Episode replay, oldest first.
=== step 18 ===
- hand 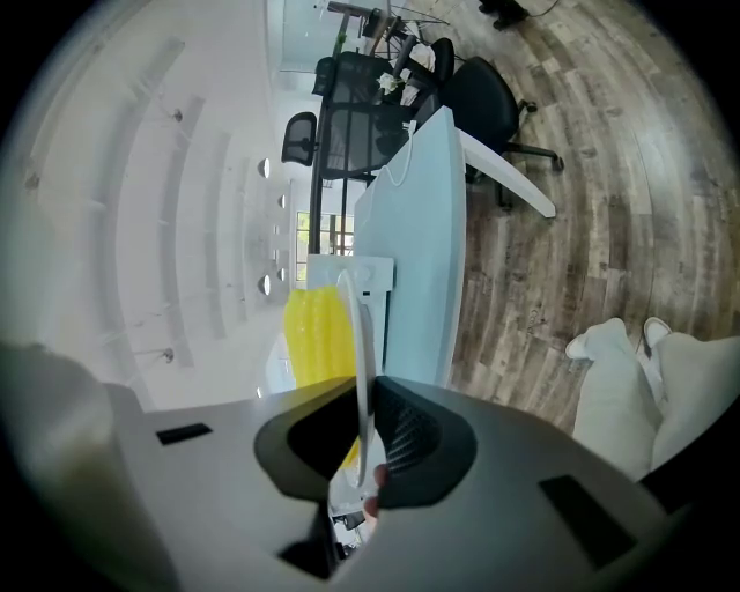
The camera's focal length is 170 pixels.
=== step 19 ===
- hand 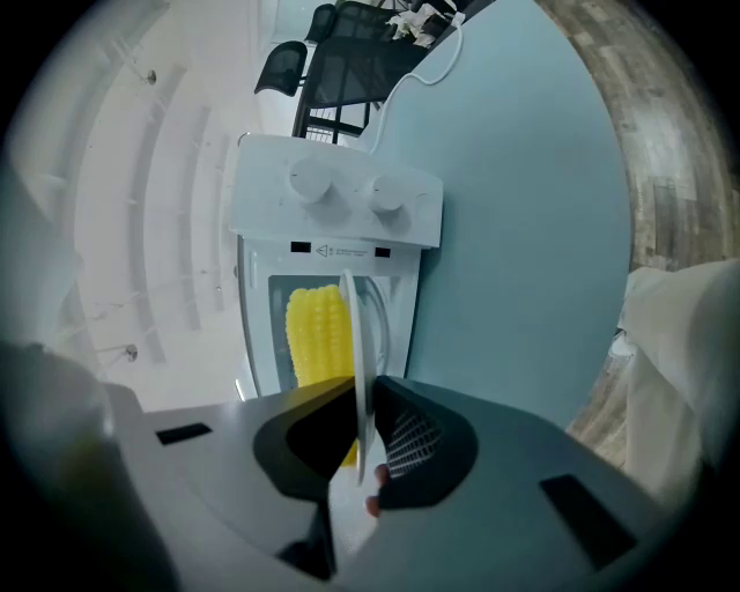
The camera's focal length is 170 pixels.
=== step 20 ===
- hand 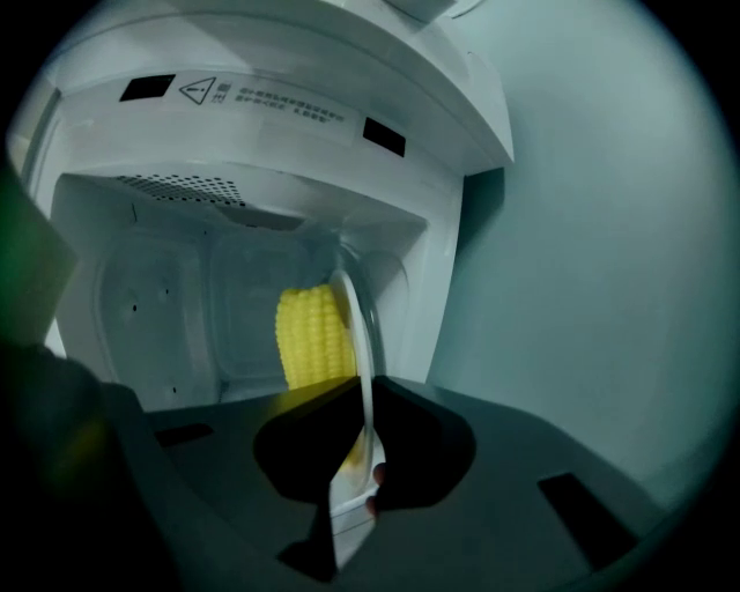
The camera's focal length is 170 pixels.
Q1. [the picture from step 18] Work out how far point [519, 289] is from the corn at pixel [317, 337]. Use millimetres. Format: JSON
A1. {"estimate_mm": 1058}

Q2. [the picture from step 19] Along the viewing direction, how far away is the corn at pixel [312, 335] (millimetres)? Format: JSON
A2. {"estimate_mm": 105}

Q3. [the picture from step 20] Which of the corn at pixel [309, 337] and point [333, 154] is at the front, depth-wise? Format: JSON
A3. {"estimate": "point [333, 154]"}

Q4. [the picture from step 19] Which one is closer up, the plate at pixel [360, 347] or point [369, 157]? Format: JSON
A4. {"estimate": "plate at pixel [360, 347]"}

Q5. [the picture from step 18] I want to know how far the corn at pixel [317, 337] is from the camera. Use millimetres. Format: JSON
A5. {"estimate_mm": 105}

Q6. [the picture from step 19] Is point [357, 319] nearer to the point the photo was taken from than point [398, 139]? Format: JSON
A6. {"estimate": true}

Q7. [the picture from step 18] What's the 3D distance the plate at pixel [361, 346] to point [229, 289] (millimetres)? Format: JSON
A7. {"estimate_mm": 5383}

